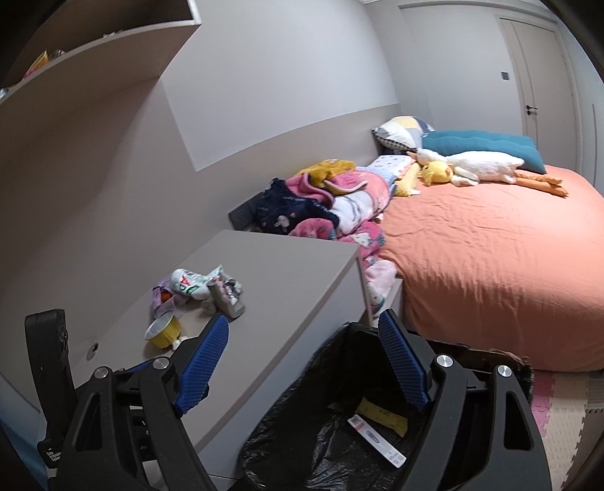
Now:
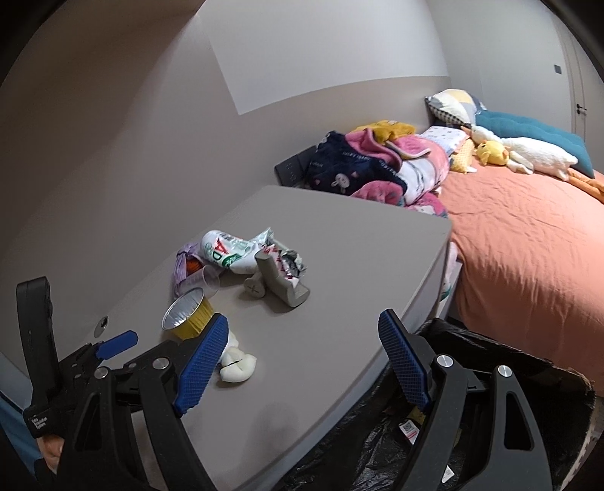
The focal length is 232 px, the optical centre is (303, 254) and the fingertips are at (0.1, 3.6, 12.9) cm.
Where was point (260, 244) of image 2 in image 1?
[213, 277]
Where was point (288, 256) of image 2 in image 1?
[230, 283]
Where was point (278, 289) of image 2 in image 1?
[223, 307]
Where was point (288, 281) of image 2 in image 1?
[229, 300]
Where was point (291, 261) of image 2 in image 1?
[232, 286]
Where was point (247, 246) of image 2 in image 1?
[203, 279]
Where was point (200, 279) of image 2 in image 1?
[171, 305]
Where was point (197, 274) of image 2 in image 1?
[168, 301]
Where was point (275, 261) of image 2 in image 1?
[220, 287]
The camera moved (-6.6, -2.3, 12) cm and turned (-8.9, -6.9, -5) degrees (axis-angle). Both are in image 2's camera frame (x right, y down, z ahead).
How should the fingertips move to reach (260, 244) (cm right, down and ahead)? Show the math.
Match in image 1: (213, 277)
Lens distortion: too large to triangulate
Depth by eye ≈ 38.2 cm
Right of the camera = (x - centre x) · depth / focal length = (260 - 303) · 38.2 / 232 = -7.1 cm
Down from the camera = (y - centre y) · depth / focal length = (244 - 254) · 38.2 / 232 = -1.6 cm
Offset = (right, down, depth) - fingertips = (-7.1, -1.6, 38.2) - (0.1, 3.6, 12.9) = (-7.2, -5.2, 25.3) cm
Is that point where the fingertips would close? no
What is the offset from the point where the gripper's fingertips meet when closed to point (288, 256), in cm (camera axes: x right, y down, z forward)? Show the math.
Match in image 1: (230, 283)
Lens distortion: too large to triangulate
Depth by eye ≈ 30.4 cm
Right of the camera = (x - centre x) · depth / focal length = (288 - 303) · 30.4 / 232 = -2.0 cm
Down from the camera = (y - centre y) · depth / focal length = (256 - 254) · 30.4 / 232 = 0.3 cm
Offset = (right, down, depth) - fingertips = (-2.0, 0.3, 30.4) - (0.1, 3.6, 12.9) = (-2.1, -3.3, 17.5) cm
Is that point where the fingertips would close? no
